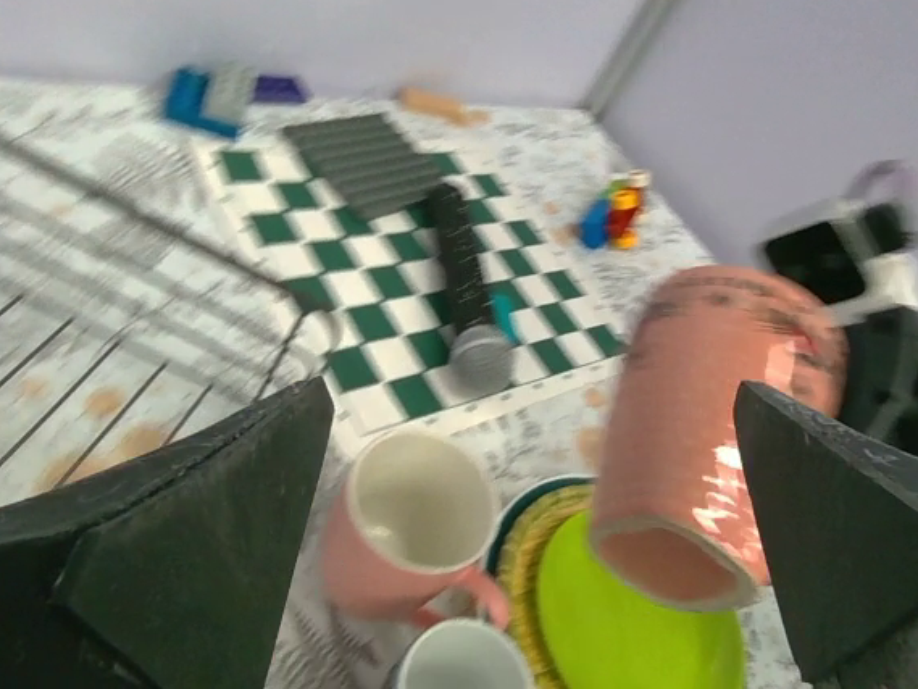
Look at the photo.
When the gripper slides sideways to push the patterned pink cup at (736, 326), which side of the gripper trails, left or right, from the camera's view?
a. left b. right
a

Is it accurate to tell a viewer of this photo that the patterned pink cup sits on the right side of the pink mug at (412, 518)?
a. yes b. no
a

Does the pink mug miss out on being the less distant of it and the patterned pink cup from the lens?
a. no b. yes
b

